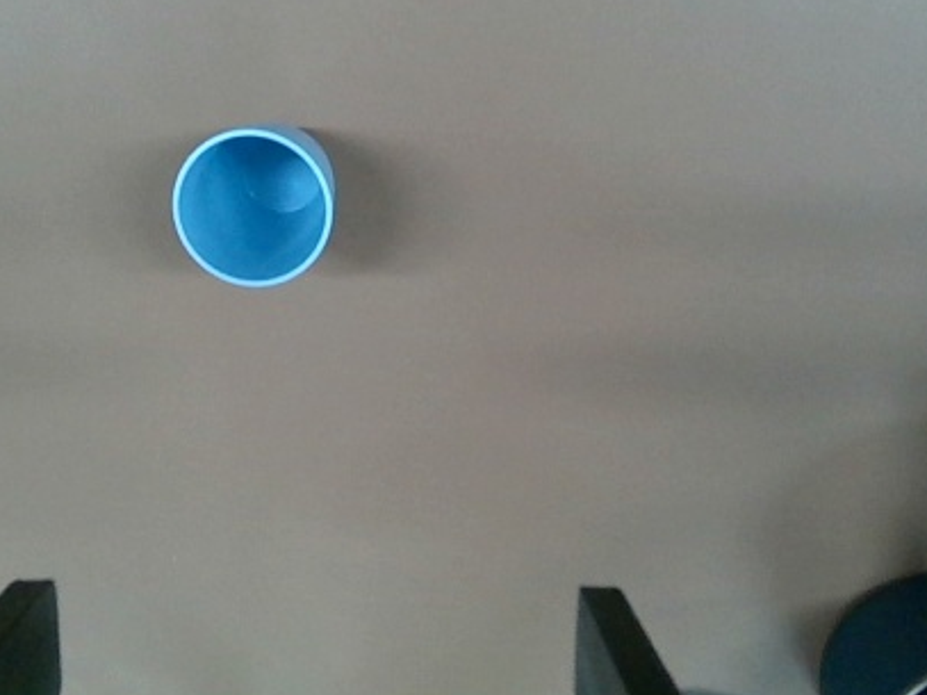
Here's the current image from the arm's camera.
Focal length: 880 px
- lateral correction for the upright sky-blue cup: left
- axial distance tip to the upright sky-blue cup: 372 mm
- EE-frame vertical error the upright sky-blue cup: up 63 mm
